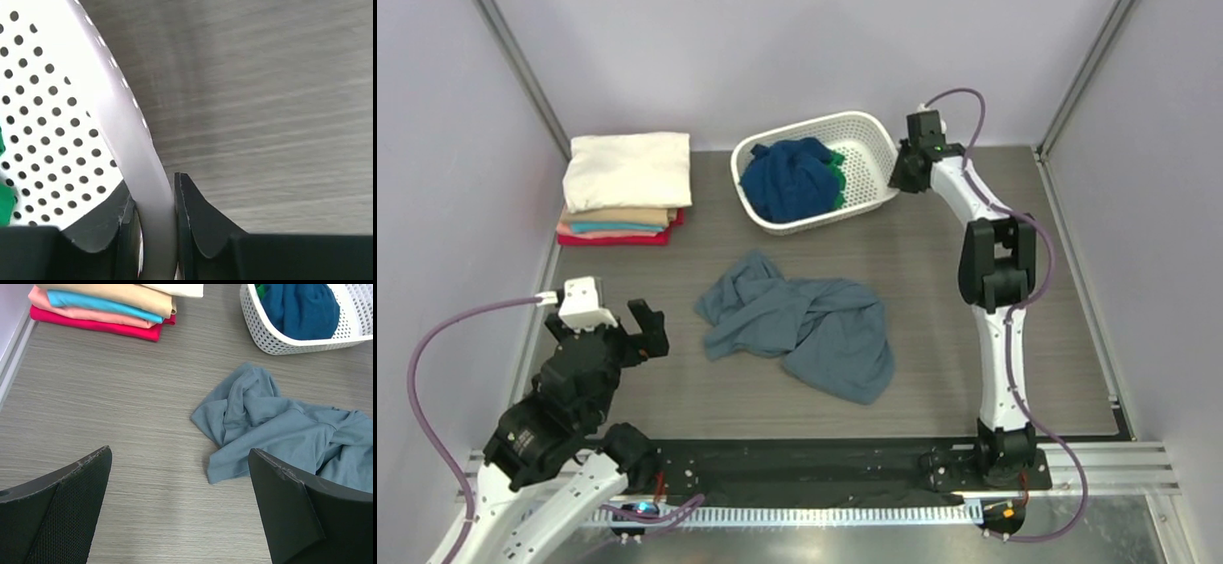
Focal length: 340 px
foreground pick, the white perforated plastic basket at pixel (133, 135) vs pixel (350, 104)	the white perforated plastic basket at pixel (133, 135)
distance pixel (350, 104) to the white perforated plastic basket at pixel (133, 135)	122 millimetres
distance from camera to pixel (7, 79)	180 millimetres
